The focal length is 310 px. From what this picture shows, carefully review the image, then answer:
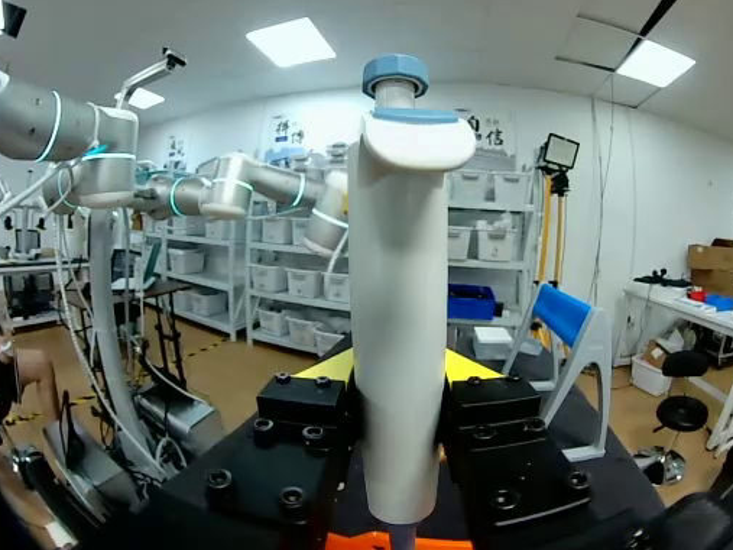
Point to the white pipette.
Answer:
(402, 322)

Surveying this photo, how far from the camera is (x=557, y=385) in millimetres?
356

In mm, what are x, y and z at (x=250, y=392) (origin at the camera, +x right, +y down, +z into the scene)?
(-806, 821, 1891)

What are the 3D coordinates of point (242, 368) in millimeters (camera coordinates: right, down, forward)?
(-1005, 762, 2236)

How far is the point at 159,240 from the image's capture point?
3.20m

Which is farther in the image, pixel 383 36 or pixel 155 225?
pixel 155 225

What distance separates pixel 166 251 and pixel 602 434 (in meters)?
3.88

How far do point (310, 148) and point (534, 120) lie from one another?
7.348 feet

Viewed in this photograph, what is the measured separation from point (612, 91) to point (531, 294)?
2.18 metres

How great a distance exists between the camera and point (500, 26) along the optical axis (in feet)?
4.74

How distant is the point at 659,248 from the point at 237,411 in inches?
153.30

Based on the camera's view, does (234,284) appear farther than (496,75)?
Yes

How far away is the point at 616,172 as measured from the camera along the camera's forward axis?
6.793ft

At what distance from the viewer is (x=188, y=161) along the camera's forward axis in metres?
3.41

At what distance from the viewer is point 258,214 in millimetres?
2822

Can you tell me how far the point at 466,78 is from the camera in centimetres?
231.5

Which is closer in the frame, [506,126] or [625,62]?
[625,62]

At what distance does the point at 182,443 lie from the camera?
0.95 meters
